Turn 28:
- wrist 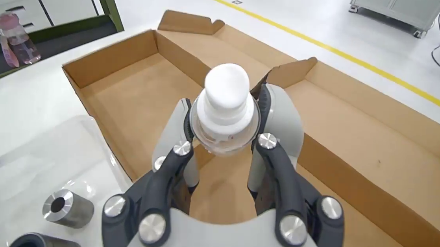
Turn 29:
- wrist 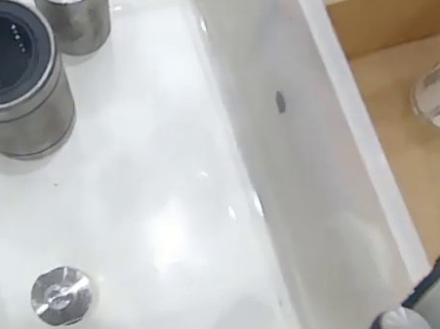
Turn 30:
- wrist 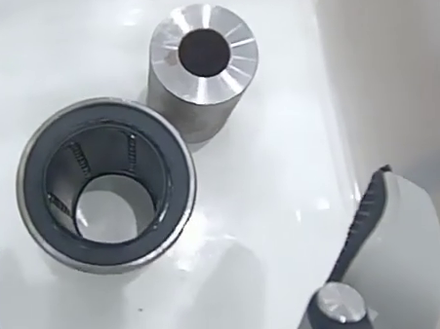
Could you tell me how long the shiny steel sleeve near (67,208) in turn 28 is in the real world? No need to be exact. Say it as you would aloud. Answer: six centimetres
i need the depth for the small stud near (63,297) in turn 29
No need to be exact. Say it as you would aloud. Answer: nineteen centimetres
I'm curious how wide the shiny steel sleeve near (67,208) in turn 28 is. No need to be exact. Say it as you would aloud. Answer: four centimetres
